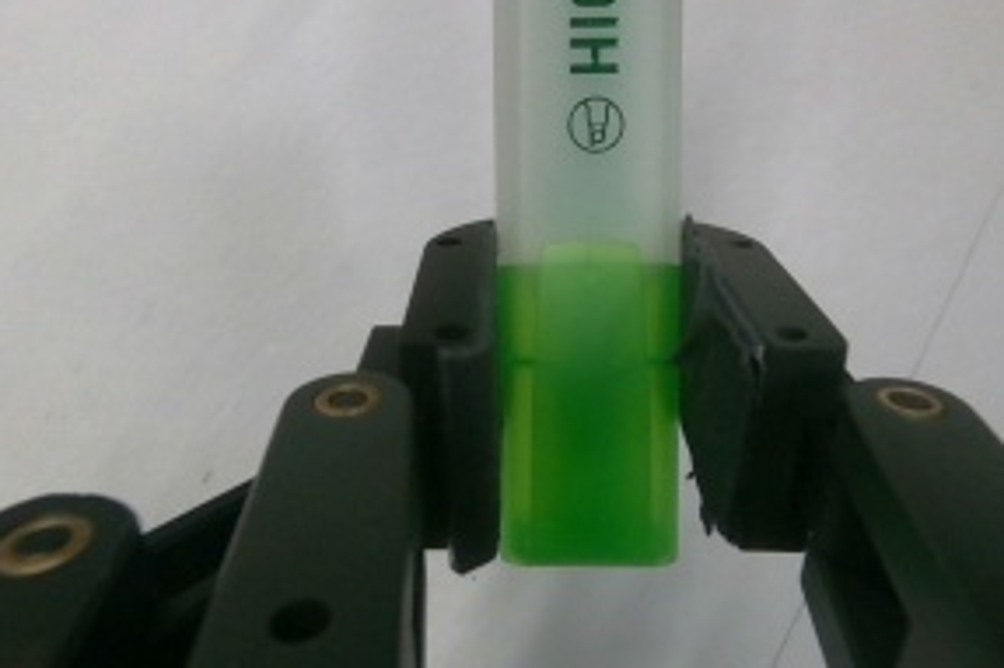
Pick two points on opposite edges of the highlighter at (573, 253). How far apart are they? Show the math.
Actual size ~ 2.2 cm
Edges: (499, 254), (681, 252)
Size in the image = sqrt((681 - 499)**2 + (254 - 252)**2) = 182 px
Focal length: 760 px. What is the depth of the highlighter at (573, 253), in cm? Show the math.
Depth = focal length * actual size / size in the image = 760 * 2.2 / 182 = 9.2 cm
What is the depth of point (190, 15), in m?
0.197
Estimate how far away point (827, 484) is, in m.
0.081
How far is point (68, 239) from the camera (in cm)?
18.0
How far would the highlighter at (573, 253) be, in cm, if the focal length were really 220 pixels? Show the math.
Depth = focal length * actual size / size in the image = 220 * 2.2 / 182 = 2.7 cm
